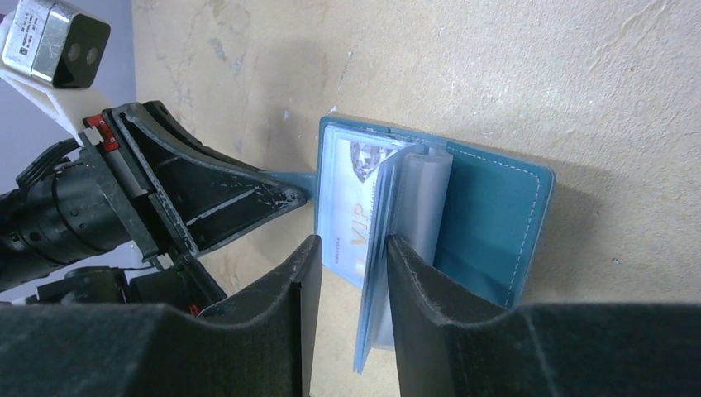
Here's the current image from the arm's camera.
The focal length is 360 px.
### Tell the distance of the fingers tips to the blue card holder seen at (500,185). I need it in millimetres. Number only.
65

